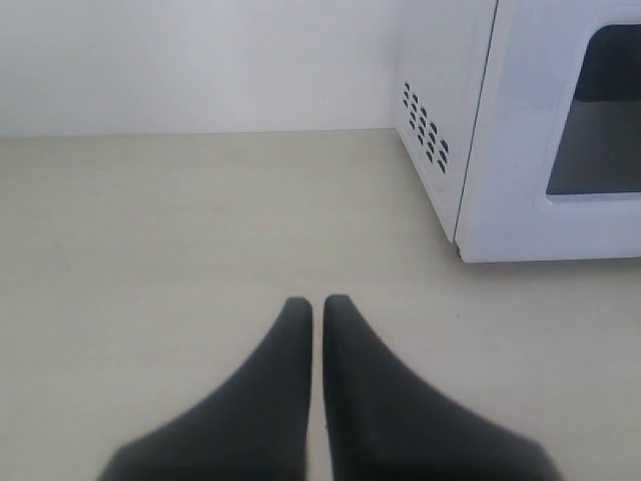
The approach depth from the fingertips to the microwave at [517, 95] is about 234 mm.
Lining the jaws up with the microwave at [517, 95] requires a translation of 129 mm right and 33 mm up.
